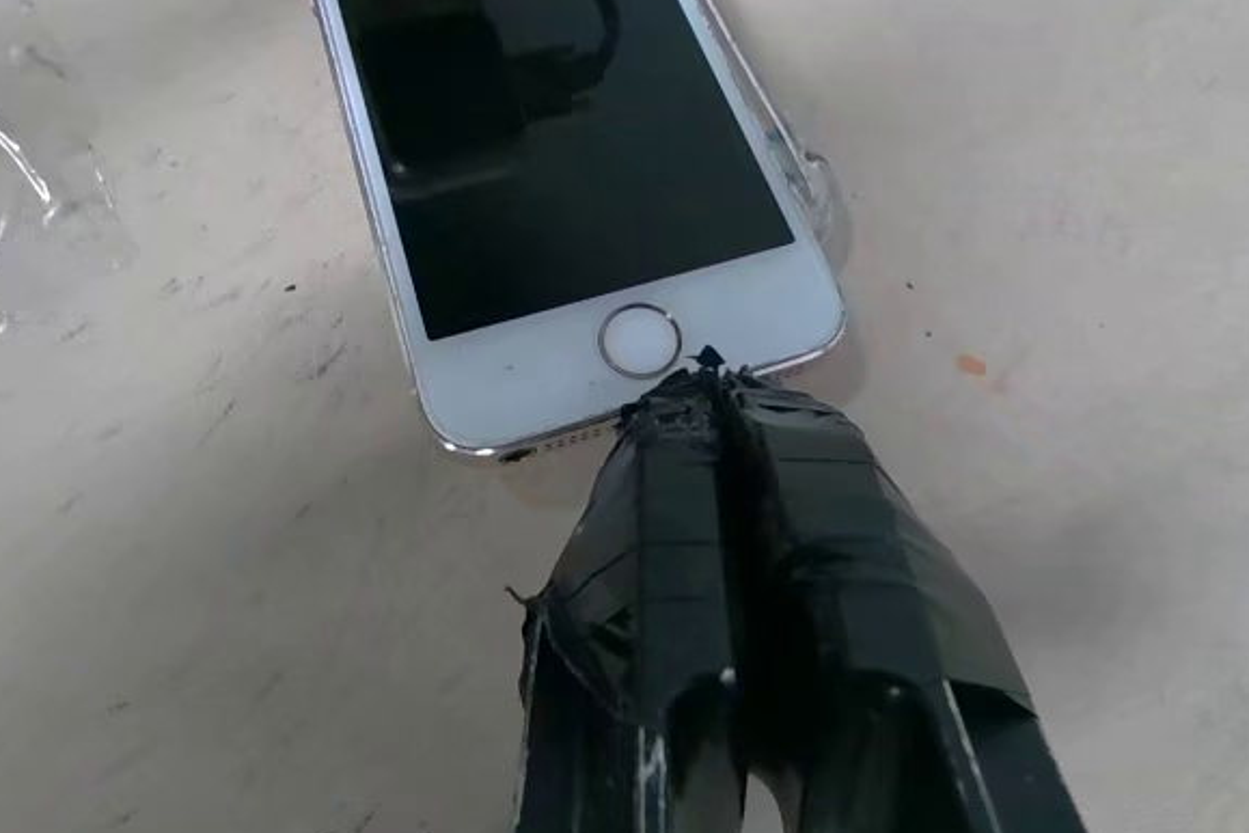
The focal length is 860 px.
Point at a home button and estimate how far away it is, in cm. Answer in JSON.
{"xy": [637, 339], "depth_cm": 11.9}
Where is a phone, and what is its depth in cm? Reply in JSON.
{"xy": [663, 206], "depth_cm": 12.6}
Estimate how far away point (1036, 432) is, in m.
0.125
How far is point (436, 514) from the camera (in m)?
0.121
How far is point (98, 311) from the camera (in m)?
0.133
